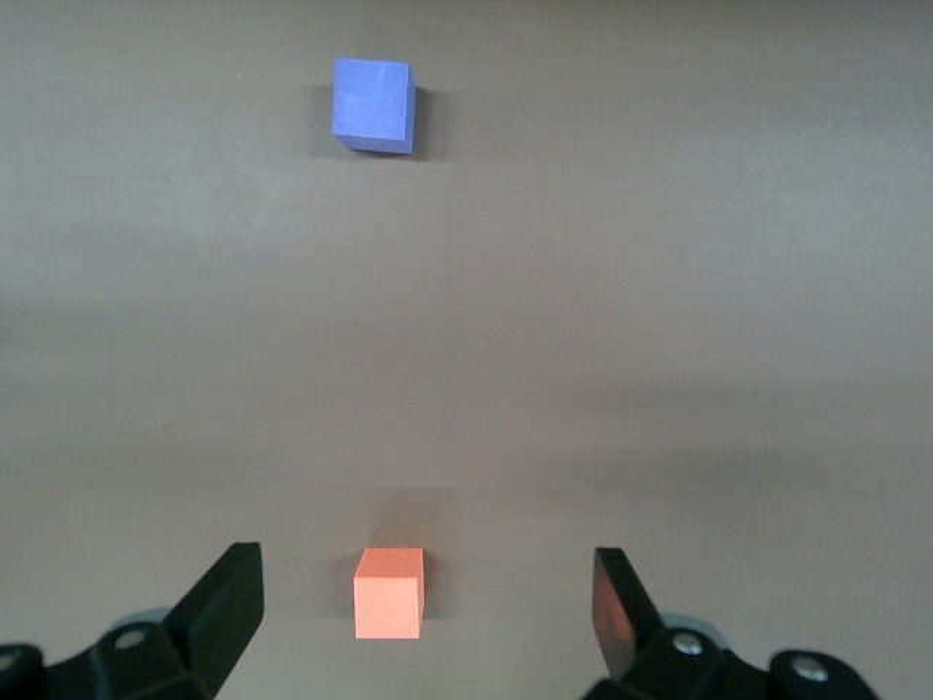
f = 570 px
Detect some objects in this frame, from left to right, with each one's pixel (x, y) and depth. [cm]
1. blue cube: [373, 99]; 45.9 cm
2. orange cube: [388, 582]; 52.8 cm

